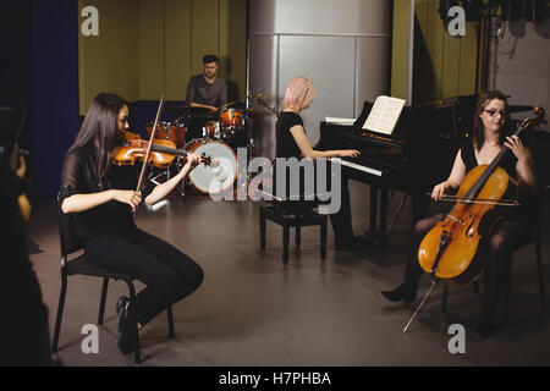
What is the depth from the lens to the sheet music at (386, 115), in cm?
471.5
